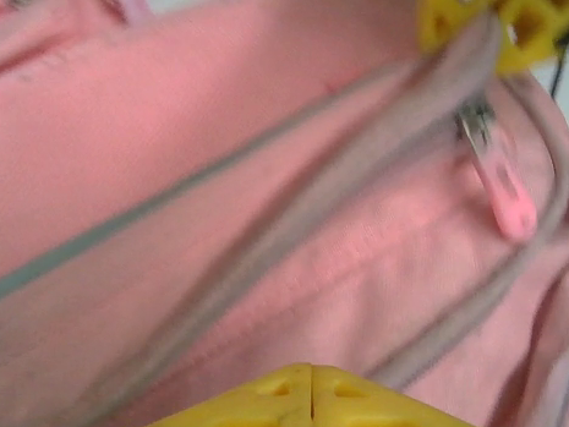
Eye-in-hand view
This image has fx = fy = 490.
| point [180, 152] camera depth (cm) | 18.1 |
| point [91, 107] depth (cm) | 19.1 |
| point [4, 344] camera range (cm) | 13.5 |
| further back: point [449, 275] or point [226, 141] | point [226, 141] |
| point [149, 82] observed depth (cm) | 19.7 |
